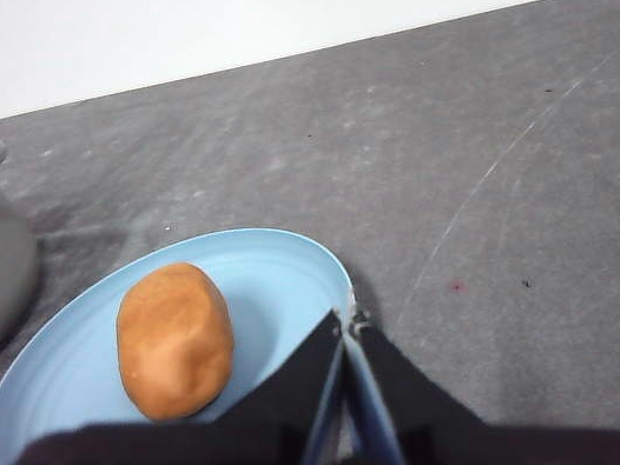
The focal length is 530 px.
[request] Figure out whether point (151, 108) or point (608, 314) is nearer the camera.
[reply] point (608, 314)
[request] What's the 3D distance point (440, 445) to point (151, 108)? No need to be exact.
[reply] approximately 73 cm
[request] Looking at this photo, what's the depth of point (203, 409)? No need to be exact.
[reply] approximately 27 cm
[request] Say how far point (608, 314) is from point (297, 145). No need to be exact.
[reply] approximately 33 cm
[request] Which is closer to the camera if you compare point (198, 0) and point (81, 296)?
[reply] point (81, 296)
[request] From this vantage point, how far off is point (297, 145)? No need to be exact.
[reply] approximately 51 cm
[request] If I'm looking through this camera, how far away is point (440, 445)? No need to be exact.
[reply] approximately 6 cm
